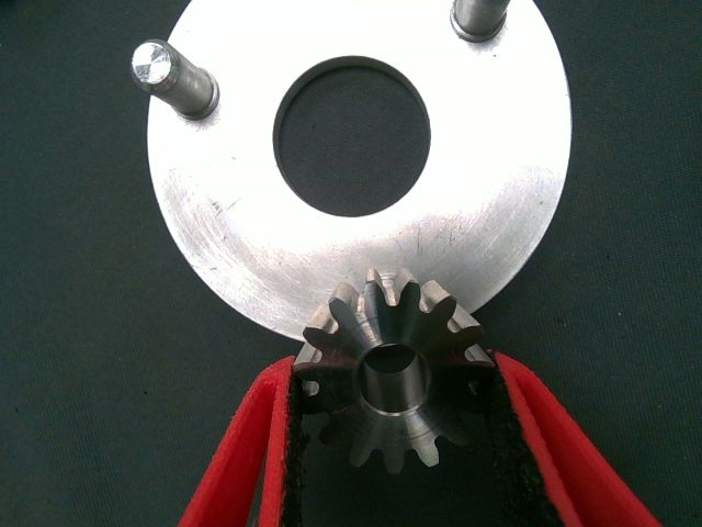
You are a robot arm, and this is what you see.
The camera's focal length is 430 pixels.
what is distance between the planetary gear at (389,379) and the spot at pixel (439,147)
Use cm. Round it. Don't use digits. seven centimetres
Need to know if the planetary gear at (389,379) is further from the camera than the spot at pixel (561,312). no
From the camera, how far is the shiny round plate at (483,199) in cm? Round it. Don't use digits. thirteen centimetres
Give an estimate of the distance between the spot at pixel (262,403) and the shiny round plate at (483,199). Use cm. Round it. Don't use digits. nine centimetres
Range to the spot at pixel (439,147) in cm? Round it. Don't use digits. thirteen centimetres
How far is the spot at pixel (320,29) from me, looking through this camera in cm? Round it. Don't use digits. thirteen centimetres
